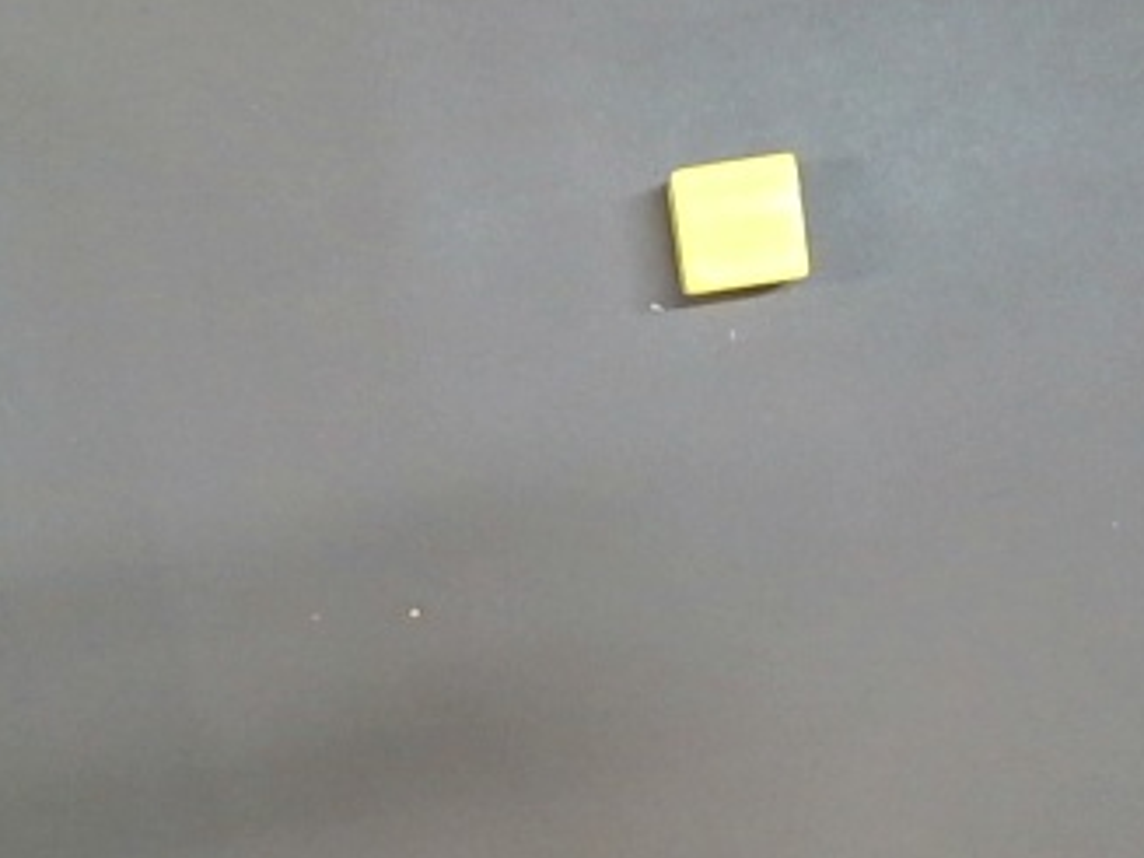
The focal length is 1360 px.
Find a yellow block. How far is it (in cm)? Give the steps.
Position in the image: (736, 208)
Opposite edges: (673, 234), (801, 215)
Span in the image = sqrt((801 - 673)^2 + (234 - 215)^2) = 129 px
Physical span ≈ 5.1 cm
Distance from the camera = focal length * physical span / span in the image = 1360 * 5.1 / 129 = 53.8 cm
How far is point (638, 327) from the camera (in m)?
0.591
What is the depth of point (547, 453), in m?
0.600
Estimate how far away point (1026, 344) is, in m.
0.590
